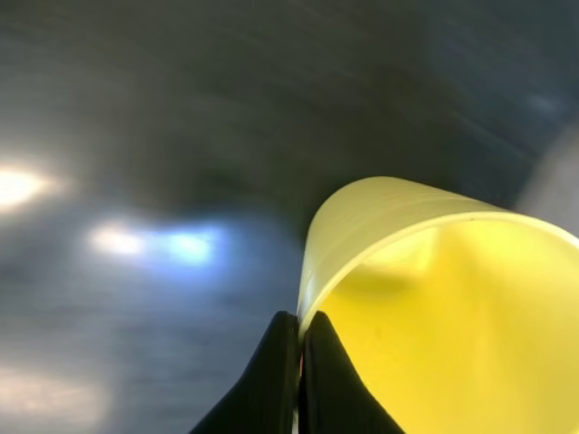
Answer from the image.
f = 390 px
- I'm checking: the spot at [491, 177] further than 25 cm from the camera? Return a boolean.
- false
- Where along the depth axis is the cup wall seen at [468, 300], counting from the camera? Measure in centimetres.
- 14 cm
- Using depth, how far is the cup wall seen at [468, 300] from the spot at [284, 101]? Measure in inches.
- 4 in
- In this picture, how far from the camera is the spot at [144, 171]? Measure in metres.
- 0.15 m
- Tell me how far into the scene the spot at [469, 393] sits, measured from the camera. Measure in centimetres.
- 12 cm
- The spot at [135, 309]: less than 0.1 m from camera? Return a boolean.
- false
